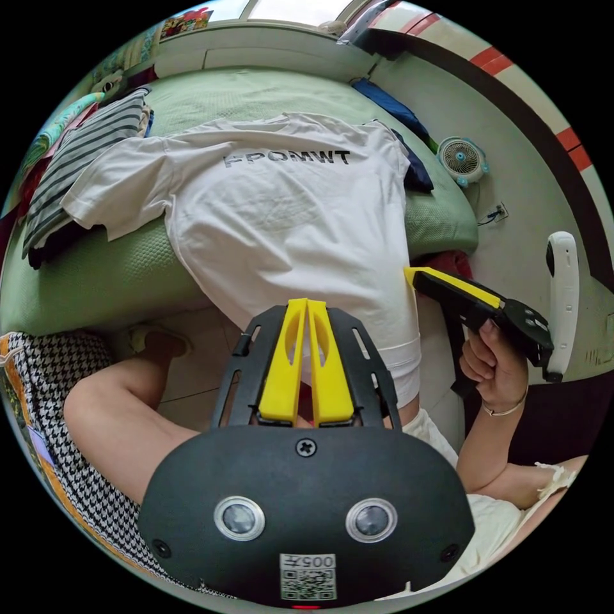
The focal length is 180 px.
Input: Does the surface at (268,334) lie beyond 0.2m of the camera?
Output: No.
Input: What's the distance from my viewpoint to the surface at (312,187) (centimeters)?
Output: Approximately 27.2cm.
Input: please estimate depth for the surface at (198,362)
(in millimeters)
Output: Approximately 591mm.
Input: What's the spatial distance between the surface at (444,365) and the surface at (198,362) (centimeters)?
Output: Approximately 137.3cm.
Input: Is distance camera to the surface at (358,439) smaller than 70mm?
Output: Yes.
